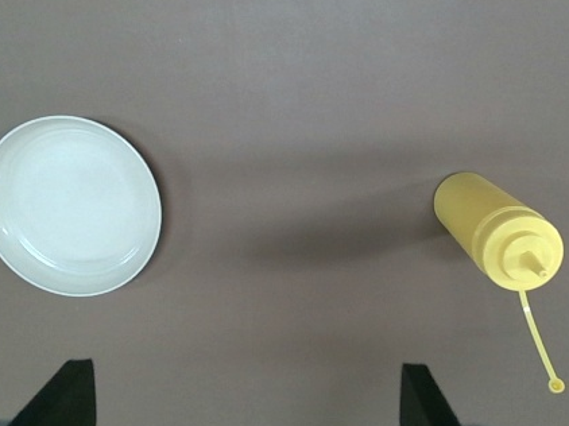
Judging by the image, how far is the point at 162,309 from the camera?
607 mm

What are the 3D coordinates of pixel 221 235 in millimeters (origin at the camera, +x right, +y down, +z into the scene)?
(-69, 24, 579)

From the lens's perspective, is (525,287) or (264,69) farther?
(264,69)

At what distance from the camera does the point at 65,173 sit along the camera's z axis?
0.563m

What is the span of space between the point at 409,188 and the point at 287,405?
296mm

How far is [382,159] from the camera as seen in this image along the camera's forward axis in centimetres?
54.8

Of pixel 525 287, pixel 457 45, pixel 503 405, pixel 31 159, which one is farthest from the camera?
pixel 503 405

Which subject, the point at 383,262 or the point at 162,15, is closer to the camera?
the point at 162,15

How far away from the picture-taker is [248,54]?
526 millimetres

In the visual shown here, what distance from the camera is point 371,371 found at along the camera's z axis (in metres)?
0.616

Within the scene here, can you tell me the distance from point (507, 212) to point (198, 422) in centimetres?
44.6

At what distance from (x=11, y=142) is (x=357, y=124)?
365 millimetres

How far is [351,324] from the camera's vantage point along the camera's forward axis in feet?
1.971

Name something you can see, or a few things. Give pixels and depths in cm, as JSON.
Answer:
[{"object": "mustard bottle", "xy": [496, 232], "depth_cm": 39.8}]

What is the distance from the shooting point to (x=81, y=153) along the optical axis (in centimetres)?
55.6

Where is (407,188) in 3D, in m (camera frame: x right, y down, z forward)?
(0.131, -0.027, 0.555)

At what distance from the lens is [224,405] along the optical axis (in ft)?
2.088

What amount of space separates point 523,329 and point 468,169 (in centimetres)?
19.9
